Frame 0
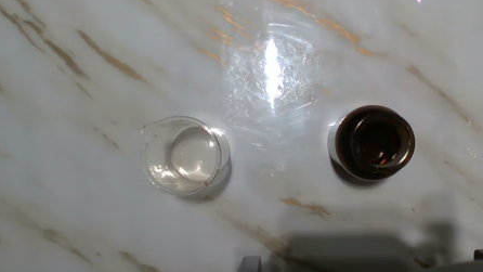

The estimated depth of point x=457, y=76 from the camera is 412 millimeters.
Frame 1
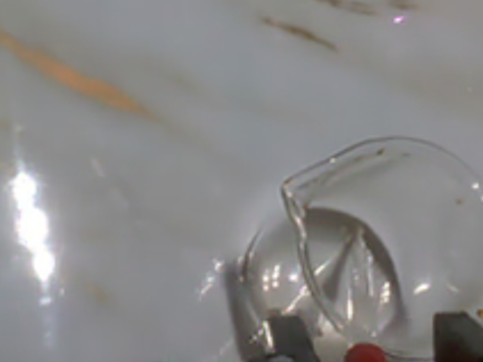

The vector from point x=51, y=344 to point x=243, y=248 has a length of 68 millimeters.
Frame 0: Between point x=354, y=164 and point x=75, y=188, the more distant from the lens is point x=75, y=188.
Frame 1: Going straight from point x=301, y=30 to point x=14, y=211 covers 117 millimeters.
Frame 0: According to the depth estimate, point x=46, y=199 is 443 millimeters from the camera.
